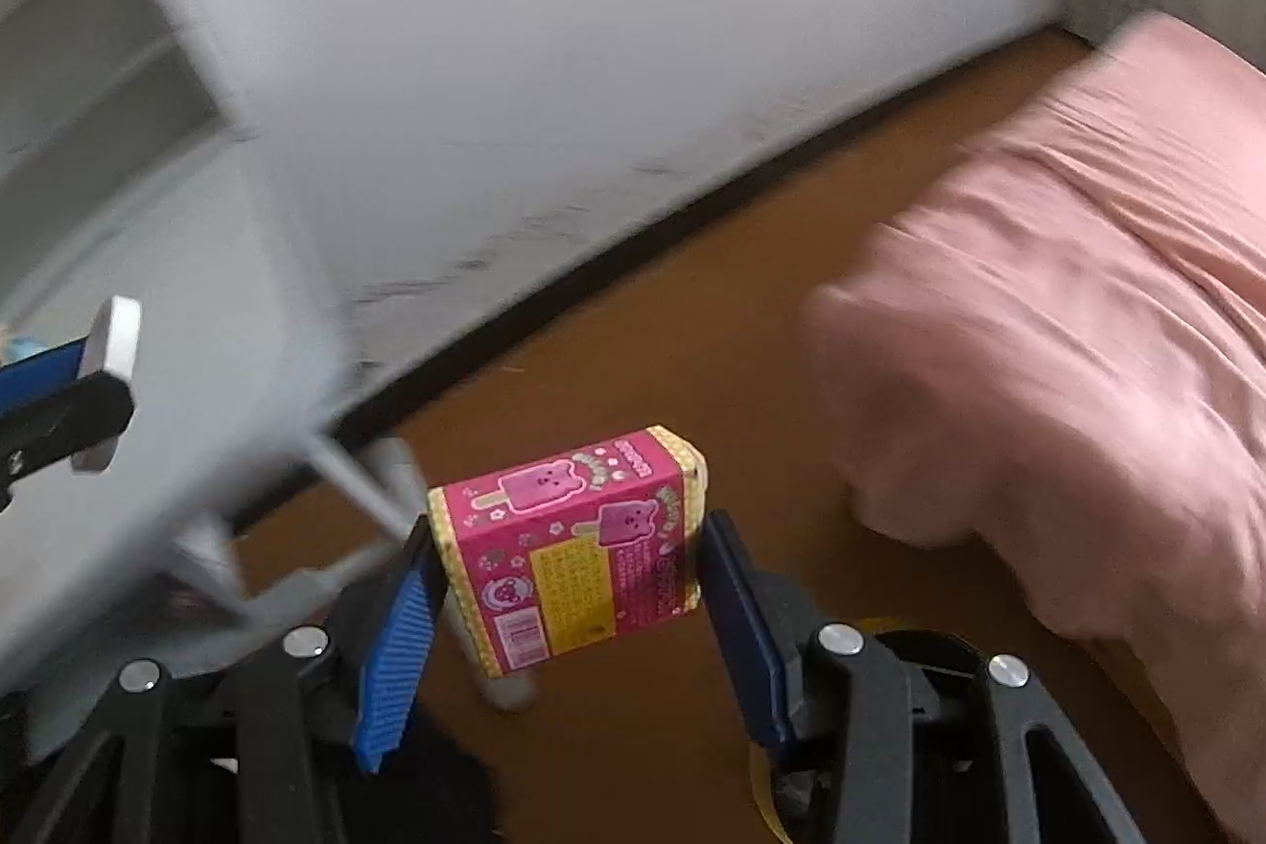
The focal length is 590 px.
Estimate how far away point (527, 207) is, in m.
0.936
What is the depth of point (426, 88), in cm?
71.9
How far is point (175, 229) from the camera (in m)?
0.349
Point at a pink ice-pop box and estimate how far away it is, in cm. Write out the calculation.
Pixel: (572, 544)
Endpoints: (448, 589), (704, 516)
Size in the image = √((704 - 448)² + (589 - 516)²) = 266 px
Actual size ≈ 5.0 cm
Depth = focal length × actual size / size in the image = 590 × 5.0 / 266 = 11.1 cm
